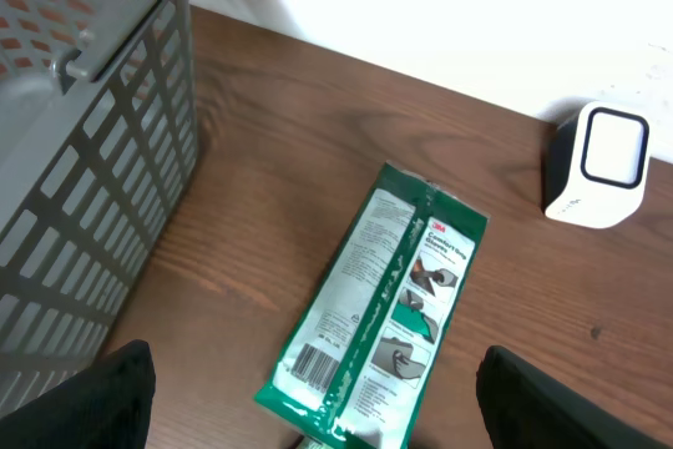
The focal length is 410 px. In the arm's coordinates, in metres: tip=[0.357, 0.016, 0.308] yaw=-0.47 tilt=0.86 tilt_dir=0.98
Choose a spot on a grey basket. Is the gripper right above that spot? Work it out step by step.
Grey basket: at (49, 238)
Where the gripper would land: (271, 387)
Gap right in the image: about -0.126 m
Gap up in the image: about 0.067 m
Image right, in the arm's axes = (cos(yaw), sin(yaw)) = (cos(-0.47), sin(-0.47)) = (0.892, -0.453)
Image up, in the arm's axes = (-sin(yaw), cos(yaw)) = (0.453, 0.892)
Move = gap right * image right + gap up * image up = -0.126 * (0.892, -0.453) + 0.067 * (0.453, 0.892) = (-0.082, 0.117) m
New position = tip + move = (0.357, 0.016) + (-0.082, 0.117) = (0.275, 0.133) m
Length of the move = sqrt((-0.082)^2 + 0.117^2) = 0.143 m
Lined up (within 0.02 m)? 0.143 >= 0.02, so no
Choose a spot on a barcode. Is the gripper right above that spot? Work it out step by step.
Barcode: at (314, 363)
Where the gripper would land: (271, 387)
Gap right in the image: about 0.037 m
Gap up in the image: about 0.021 m
Image right, in the arm's axes = (cos(yaw), sin(yaw)) = (cos(-0.47), sin(-0.47)) = (0.892, -0.453)
Image up, in the arm's axes = (-sin(yaw), cos(yaw)) = (0.453, 0.892)
Move = gap right * image right + gap up * image up = 0.037 * (0.892, -0.453) + 0.021 * (0.453, 0.892) = (0.043, 0.002) m
New position = tip + move = (0.357, 0.016) + (0.043, 0.002) = (0.400, 0.018) m
Length of the move = sqrt(0.043^2 + 0.002^2) = 0.043 m
Lined up (within 0.02 m)? 0.043 >= 0.02, so no
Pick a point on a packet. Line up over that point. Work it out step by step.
Packet: at (343, 388)
Where the gripper would land: (271, 387)
Gap right in the image: about 0.064 m
Gap up in the image: about 0.000 m
Image right, in the arm's axes = (cos(yaw), sin(yaw)) = (cos(-0.47), sin(-0.47)) = (0.892, -0.453)
Image up, in the arm's axes = (-sin(yaw), cos(yaw)) = (0.453, 0.892)
Move = gap right * image right + gap up * image up = 0.064 * (0.892, -0.453) + 0.000 * (0.453, 0.892) = (0.057, -0.029) m
New position = tip + move = (0.357, 0.016) + (0.057, -0.029) = (0.414, -0.013) m
Length of the move = sqrt(0.057^2 + (-0.029)^2) = 0.064 m
Lined up to begin with (within 0.02 m)? 0.064 >= 0.02, so no
